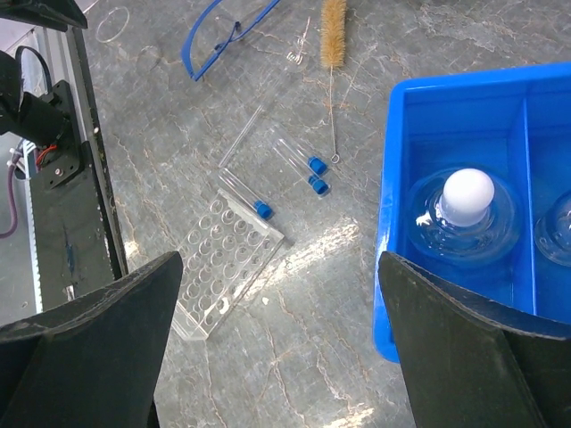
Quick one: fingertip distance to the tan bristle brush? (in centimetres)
31 cm

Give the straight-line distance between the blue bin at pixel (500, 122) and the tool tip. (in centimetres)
23 cm

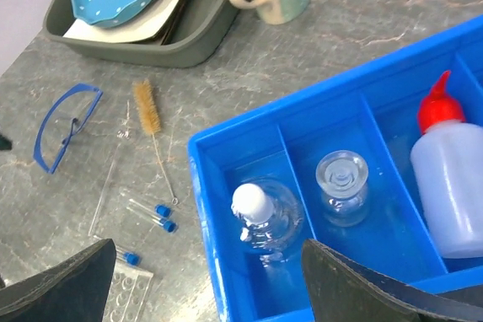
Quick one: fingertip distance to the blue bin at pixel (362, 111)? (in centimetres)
26 cm

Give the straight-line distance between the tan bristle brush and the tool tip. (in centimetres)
35 cm

